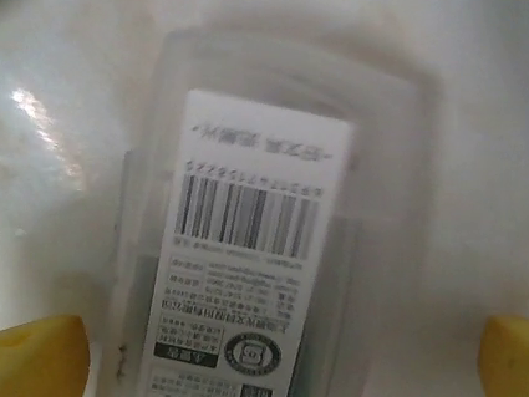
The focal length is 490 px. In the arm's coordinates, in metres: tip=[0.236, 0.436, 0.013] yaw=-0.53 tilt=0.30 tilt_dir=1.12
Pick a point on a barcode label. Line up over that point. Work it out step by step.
Barcode label: at (258, 263)
Spot straight below the gripper: (284, 340)
Offset right in the picture ~ -0.005 m
Offset up in the picture ~ 0.022 m
Picture right, in the arm's axes = (cos(yaw), sin(yaw)) = (cos(-0.53), sin(-0.53)) = (0.863, -0.506)
Picture up, in the arm's axes = (-sin(yaw), cos(yaw)) = (0.506, 0.863)
Move = offset right * picture right + offset up * picture up = -0.005 * (0.863, -0.506) + 0.022 * (0.506, 0.863) = (0.007, 0.022) m
Goal = tip + move = (0.236, 0.436) + (0.007, 0.022) = (0.243, 0.458) m
Length of the move = sqrt(0.007**2 + 0.022**2) = 0.023 m
Lined up already (within 0.02 m)? 0.023 >= 0.02, so no
